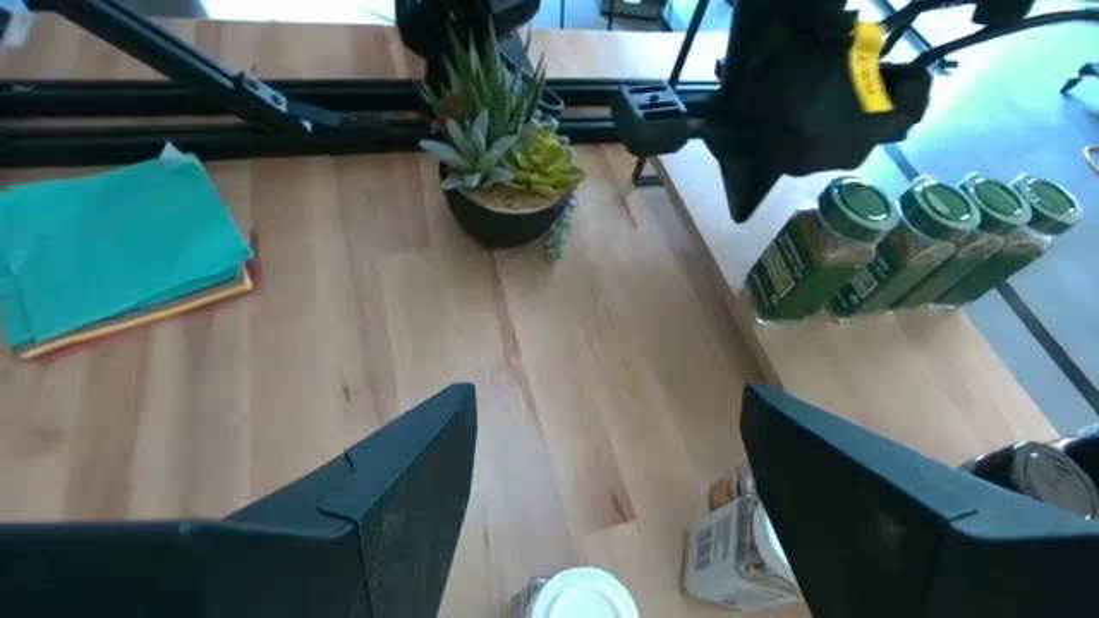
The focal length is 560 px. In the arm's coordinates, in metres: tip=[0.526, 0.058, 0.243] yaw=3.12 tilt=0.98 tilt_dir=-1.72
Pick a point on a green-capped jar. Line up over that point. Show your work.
Green-capped jar: at (818, 251)
Going straight down, the gripper lands at: (498, 594)
Error right in the picture ≈ 0.174 m
Error up in the picture ≈ 0.179 m
Picture right, in the arm's axes = (cos(yaw), sin(yaw)) = (cos(3.12), sin(3.12)) = (-1.000, 0.022)
Picture up, in the arm's axes = (-sin(yaw), cos(yaw)) = (-0.022, -1.000)
Move = error right × picture right + error up × picture up = 0.174 × (-1.000, 0.022) + 0.179 × (-0.022, -1.000) = (-0.178, -0.175) m
New position = tip + move = (0.526, 0.058) + (-0.178, -0.175) = (0.348, -0.117) m
Distance to move = √((-0.178)² + (-0.175)²) = 0.250 m
Lined up before the move (within 0.02 m)? 0.250 ≥ 0.02, so no
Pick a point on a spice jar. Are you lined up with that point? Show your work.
Spice jar: at (1055, 208)
Going straight down, the gripper lands at: (498, 594)
Error right in the picture ≈ 0.329 m
Error up in the picture ≈ 0.208 m
Picture right, in the arm's axes = (cos(yaw), sin(yaw)) = (cos(3.12), sin(3.12)) = (-1.000, 0.022)
Picture up, in the arm's axes = (-sin(yaw), cos(yaw)) = (-0.022, -1.000)
Move = error right × picture right + error up × picture up = 0.329 × (-1.000, 0.022) + 0.208 × (-0.022, -1.000) = (-0.334, -0.201) m
New position = tip + move = (0.526, 0.058) + (-0.334, -0.201) = (0.192, -0.143) m
Distance to move = √((-0.334)² + (-0.201)²) = 0.390 m
Lined up (within 0.02 m)? 0.390 ≥ 0.02, so no
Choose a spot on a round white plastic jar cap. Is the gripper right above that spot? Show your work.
Round white plastic jar cap: at (581, 593)
Going straight down, the gripper lands at: (498, 594)
Error right in the picture ≈ 0.024 m
Error up in the picture ≈ -0.012 m
Picture right, in the arm's axes = (cos(yaw), sin(yaw)) = (cos(3.12), sin(3.12)) = (-1.000, 0.022)
Picture up, in the arm's axes = (-sin(yaw), cos(yaw)) = (-0.022, -1.000)
Move = error right × picture right + error up × picture up = 0.024 × (-1.000, 0.022) + (-0.012) × (-0.022, -1.000) = (-0.024, 0.013) m
New position = tip + move = (0.526, 0.058) + (-0.024, 0.013) = (0.502, 0.071) m
Distance to move = √((-0.024)² + 0.013²) = 0.027 m
Lined up (within 0.02 m)? 0.027 ≥ 0.02, so no
